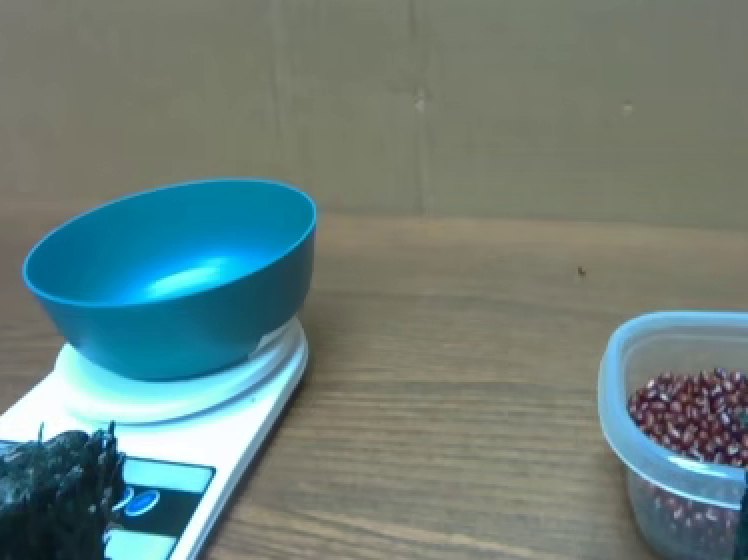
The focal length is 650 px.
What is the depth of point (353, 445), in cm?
36.2
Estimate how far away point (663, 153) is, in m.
0.578
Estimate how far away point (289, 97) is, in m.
0.640
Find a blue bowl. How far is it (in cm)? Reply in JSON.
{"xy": [171, 275], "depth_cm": 45.1}
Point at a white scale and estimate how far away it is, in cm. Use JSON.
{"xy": [193, 423], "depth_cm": 35.0}
